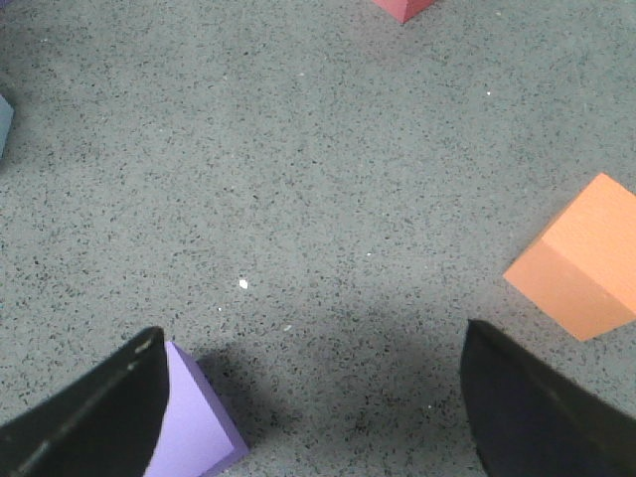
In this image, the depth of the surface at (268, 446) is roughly 273 millimeters.
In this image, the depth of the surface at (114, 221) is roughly 328 millimeters.
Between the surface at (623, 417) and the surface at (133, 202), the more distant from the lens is the surface at (133, 202).
